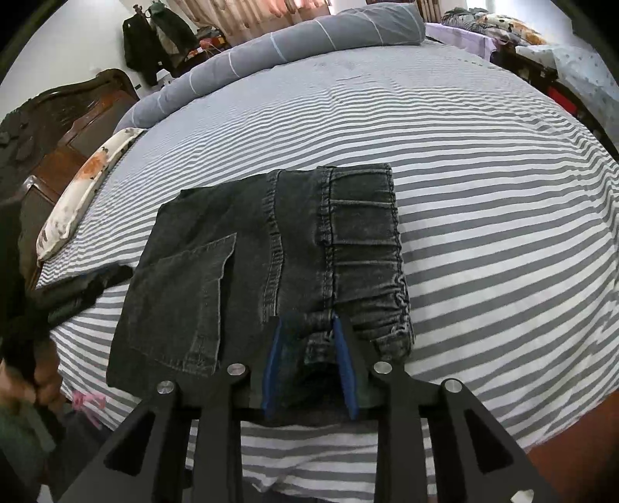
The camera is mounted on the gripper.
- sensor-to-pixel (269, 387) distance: 7.3 cm
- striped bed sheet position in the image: (483, 193)
